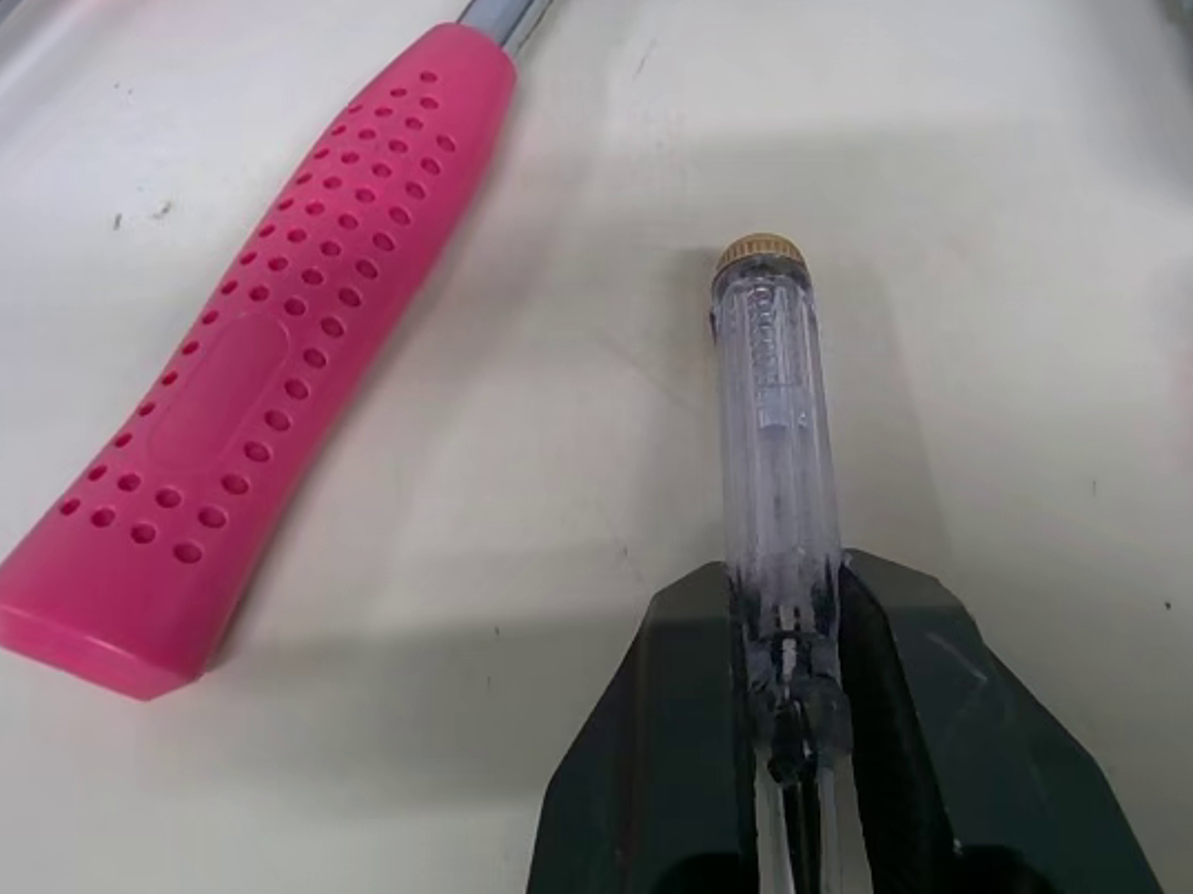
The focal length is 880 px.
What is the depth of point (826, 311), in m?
0.120
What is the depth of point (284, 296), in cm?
10.9
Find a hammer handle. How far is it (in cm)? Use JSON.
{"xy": [260, 367], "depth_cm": 10.6}
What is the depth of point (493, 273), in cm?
12.3
